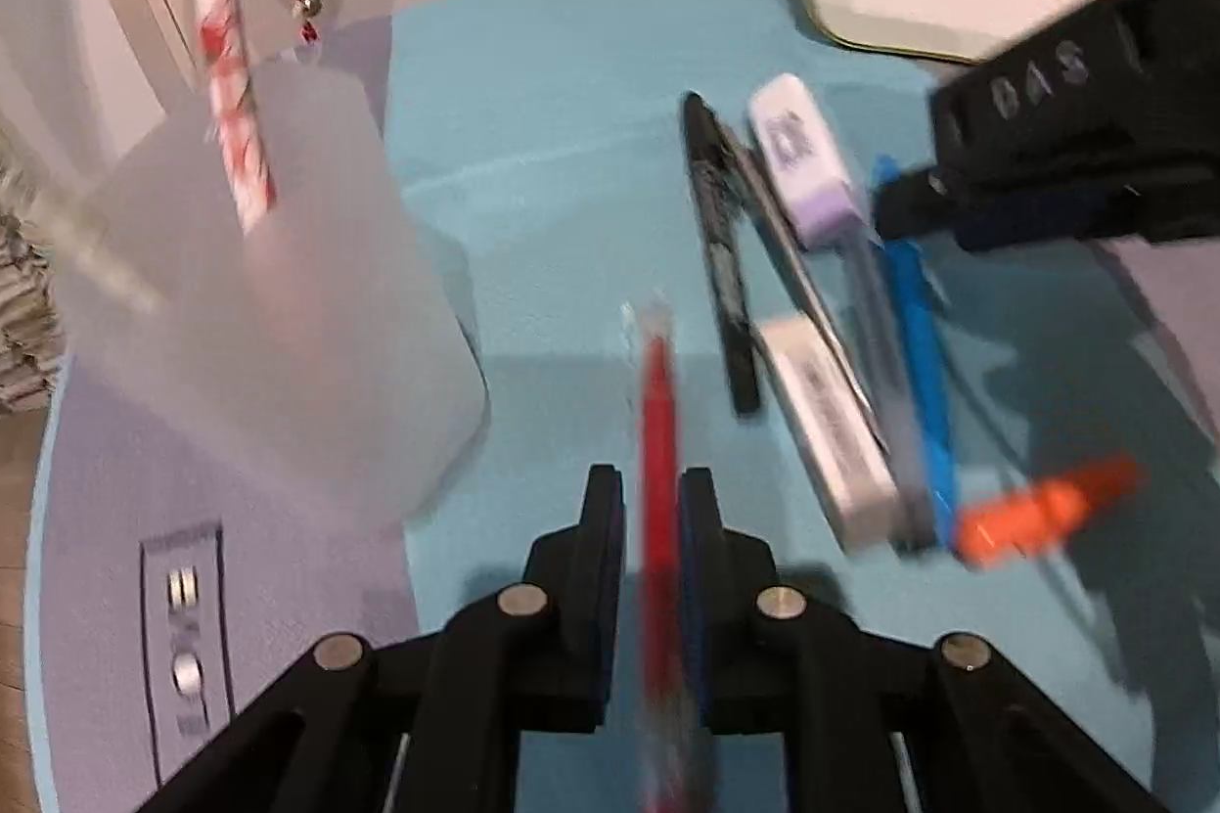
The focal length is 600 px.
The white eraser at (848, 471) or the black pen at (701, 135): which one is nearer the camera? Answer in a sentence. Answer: The white eraser is the nearer one.
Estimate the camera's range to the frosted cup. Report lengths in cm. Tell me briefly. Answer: Estimated at 9.0 cm.
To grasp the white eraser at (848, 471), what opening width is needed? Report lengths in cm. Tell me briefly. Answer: Around 1.8 cm, I'd say.
